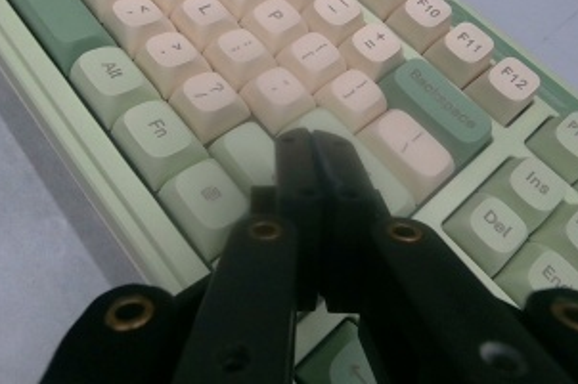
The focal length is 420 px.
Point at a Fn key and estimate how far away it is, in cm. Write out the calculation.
Location: (155, 130)
Endpoints: (130, 107), (179, 169)
Size in the image = √((179 - 130)² + (169 - 107)²) = 79 px
Physical size ≈ 2.2 cm
Distance from the camera = focal length × physical size / size in the image = 420 × 2.2 / 79 = 11.7 cm
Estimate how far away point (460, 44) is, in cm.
14.0
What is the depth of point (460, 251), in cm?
11.4
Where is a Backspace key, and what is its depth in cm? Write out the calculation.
Location: (443, 106)
Endpoints: (394, 70), (482, 150)
Size in the image = √((482 - 394)² + (150 - 70)²) = 119 px
Physical size ≈ 3.7 cm
Distance from the camera = focal length × physical size / size in the image = 420 × 3.7 / 119 = 13.1 cm
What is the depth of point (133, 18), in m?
0.127
